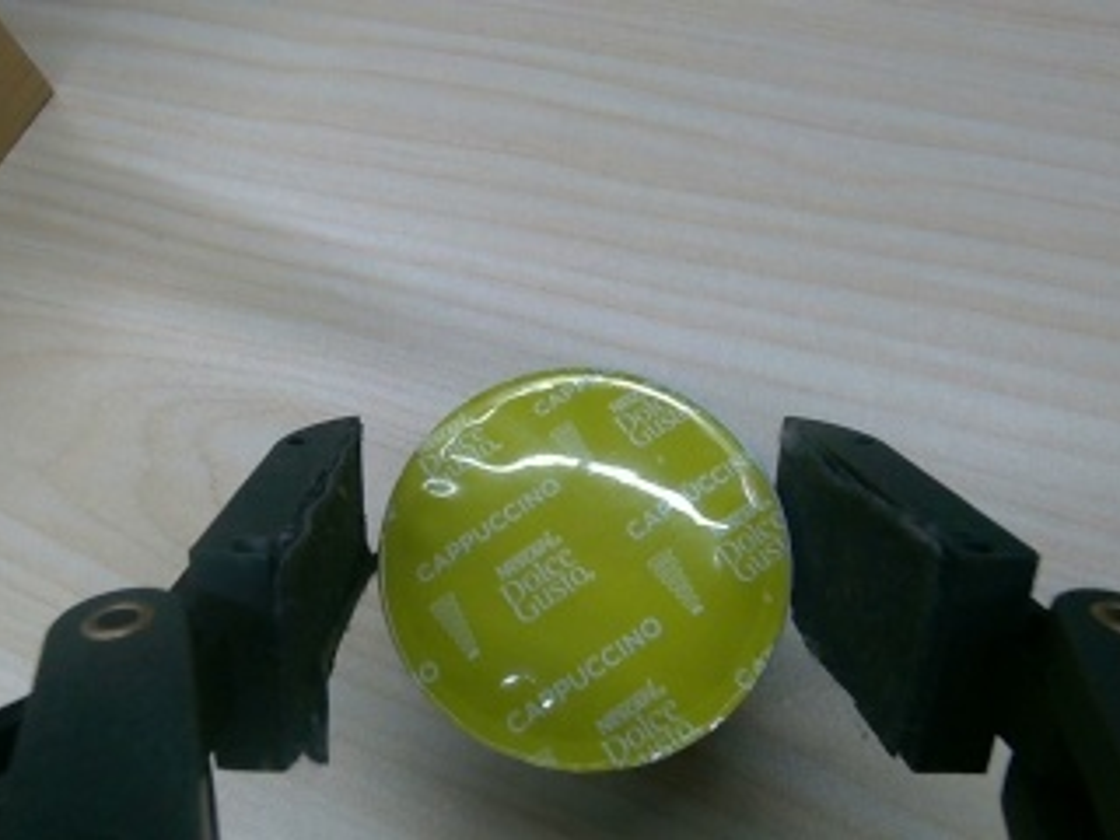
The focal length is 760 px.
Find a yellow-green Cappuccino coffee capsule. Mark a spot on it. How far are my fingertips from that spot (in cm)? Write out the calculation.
Where the fingertips would meet: pixel (562, 463), depth ≈ 11.2 cm
Yellow-green Cappuccino coffee capsule: pixel (589, 568), depth ≈ 8.1 cm
Forward = object depth - fingertip depth = 8.1 - 11.2 = -3.1 cm
Right of the fingertips ≈ 0.0 cm
Down from the fingertips ≈ 0.9 cm
Total distance = √(forward² + right² + down²) = √((-3.1)² + 0.0² + 0.9²) = 3.2 cm
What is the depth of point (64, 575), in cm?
14.2
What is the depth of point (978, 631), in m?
0.067
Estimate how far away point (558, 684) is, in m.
0.079
